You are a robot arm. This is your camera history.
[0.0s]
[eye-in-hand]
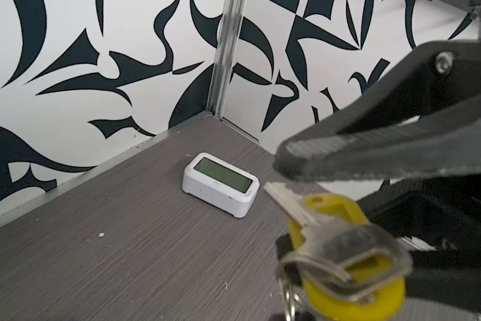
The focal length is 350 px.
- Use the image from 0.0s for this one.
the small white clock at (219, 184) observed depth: 65.0 cm
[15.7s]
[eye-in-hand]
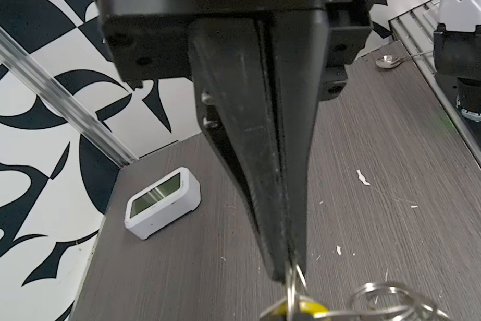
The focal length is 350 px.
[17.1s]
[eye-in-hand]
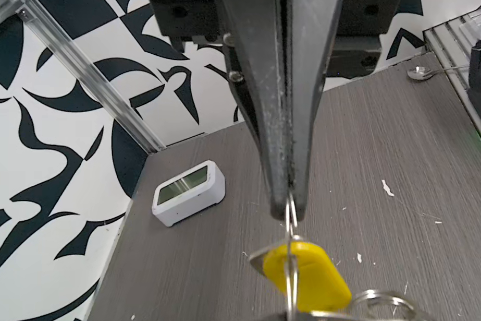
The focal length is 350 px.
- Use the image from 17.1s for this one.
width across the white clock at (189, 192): 8.2 cm
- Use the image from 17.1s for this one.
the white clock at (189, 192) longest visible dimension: 15.0 cm
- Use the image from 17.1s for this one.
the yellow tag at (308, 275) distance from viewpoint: 11.1 cm
